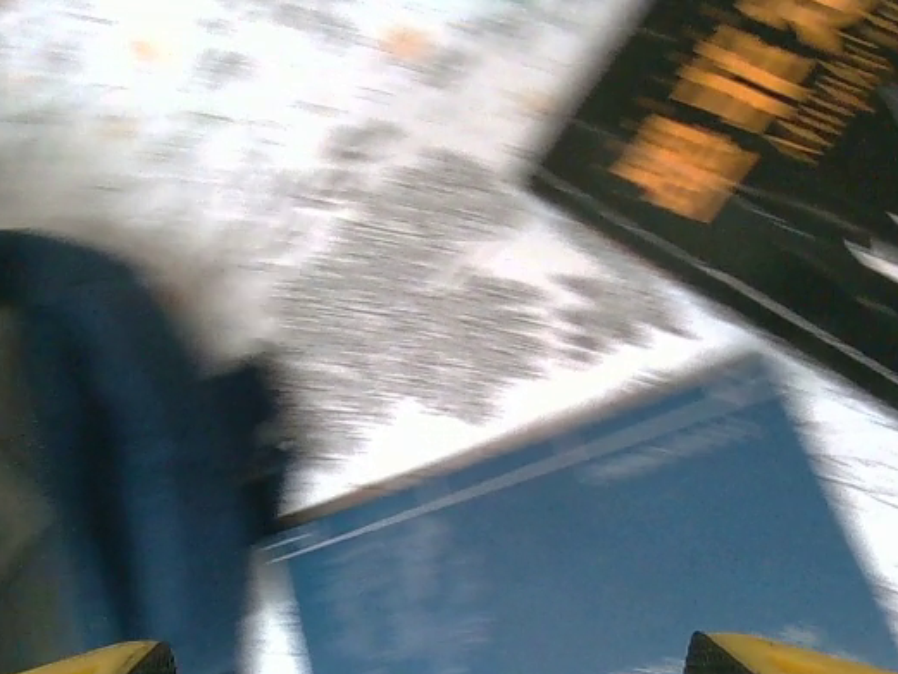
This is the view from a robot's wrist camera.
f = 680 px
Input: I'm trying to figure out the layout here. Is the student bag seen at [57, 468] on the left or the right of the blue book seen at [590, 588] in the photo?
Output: left
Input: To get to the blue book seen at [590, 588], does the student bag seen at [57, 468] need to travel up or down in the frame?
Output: down
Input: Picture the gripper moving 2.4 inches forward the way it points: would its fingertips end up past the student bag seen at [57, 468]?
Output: No
